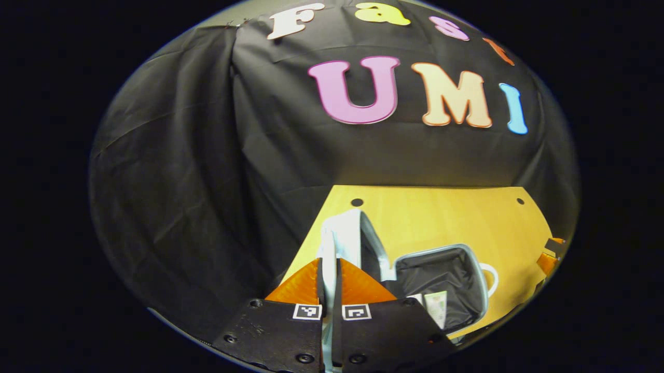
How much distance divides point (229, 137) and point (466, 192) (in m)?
1.096

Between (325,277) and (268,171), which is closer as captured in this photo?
(325,277)

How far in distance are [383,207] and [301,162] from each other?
430mm

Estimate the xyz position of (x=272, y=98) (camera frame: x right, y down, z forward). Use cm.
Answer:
(-24.6, -42.9, 55.7)

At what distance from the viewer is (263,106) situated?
1.933ft

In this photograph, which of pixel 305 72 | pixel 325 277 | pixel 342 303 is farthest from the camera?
pixel 305 72

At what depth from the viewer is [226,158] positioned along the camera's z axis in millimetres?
588

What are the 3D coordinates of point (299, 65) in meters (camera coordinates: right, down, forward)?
(-0.123, -0.534, 0.449)

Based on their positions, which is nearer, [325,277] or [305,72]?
[325,277]

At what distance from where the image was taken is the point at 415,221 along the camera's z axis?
1.699ft

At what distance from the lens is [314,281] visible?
0.096m

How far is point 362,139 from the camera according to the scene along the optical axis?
0.609m

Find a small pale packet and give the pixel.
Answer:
[436, 306]

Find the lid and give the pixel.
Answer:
(340,233)

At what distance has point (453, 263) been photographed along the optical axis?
1.062ft

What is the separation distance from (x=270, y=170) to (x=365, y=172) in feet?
1.477

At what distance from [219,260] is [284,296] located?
65.1cm

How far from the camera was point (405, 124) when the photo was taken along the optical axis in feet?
1.701

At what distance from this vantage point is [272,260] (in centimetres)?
79.3
